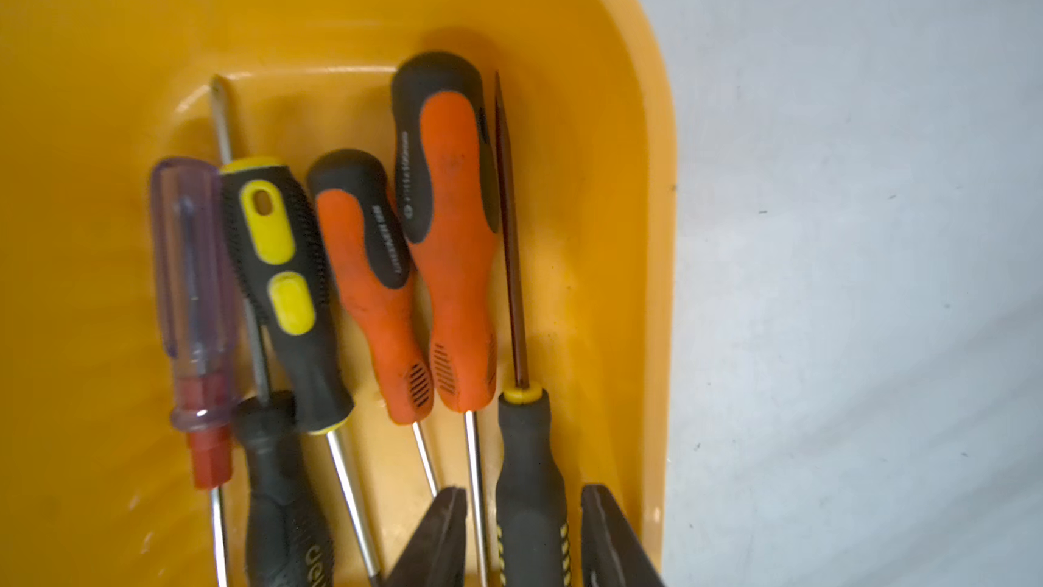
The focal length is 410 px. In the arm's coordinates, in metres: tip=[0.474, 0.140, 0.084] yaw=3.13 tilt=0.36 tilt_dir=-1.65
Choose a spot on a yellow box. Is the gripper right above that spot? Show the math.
Yellow box: pixel (650, 164)
Where the gripper would land: (521, 427)
Offset right in the image ~ 0.024 m
Offset up in the image ~ 0.072 m
Image right, in the arm's axes = (cos(yaw), sin(yaw)) = (cos(3.13), sin(3.13)) = (-1.000, 0.012)
Image up, in the arm's axes = (-sin(yaw), cos(yaw)) = (-0.012, -1.000)
Move = offset right * image right + offset up * image up = 0.024 * (-1.000, 0.012) + 0.072 * (-0.012, -1.000) = (-0.025, -0.072) m
Target = tip + move = (0.474, 0.140) + (-0.025, -0.072) = (0.449, 0.068) m
Distance to move = sqrt((-0.025)**2 + (-0.072)**2) = 0.076 m
Lined up (within 0.02 m)? 0.076 >= 0.02, so no
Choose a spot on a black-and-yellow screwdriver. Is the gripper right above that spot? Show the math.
Black-and-yellow screwdriver: pixel (531, 481)
Where the gripper would land: (521, 427)
Offset right in the image ~ 0.003 m
Offset up in the image ~ -0.017 m
Image right, in the arm's axes = (cos(yaw), sin(yaw)) = (cos(3.13), sin(3.13)) = (-1.000, 0.012)
Image up, in the arm's axes = (-sin(yaw), cos(yaw)) = (-0.012, -1.000)
Move = offset right * image right + offset up * image up = 0.003 * (-1.000, 0.012) + (-0.017) * (-0.012, -1.000) = (-0.003, 0.017) m
Target = tip + move = (0.474, 0.140) + (-0.003, 0.017) = (0.471, 0.157) m
Distance to move = sqrt((-0.003)**2 + 0.017**2) = 0.017 m
Lined up (within 0.02 m)? 0.017 < 0.02, so yes
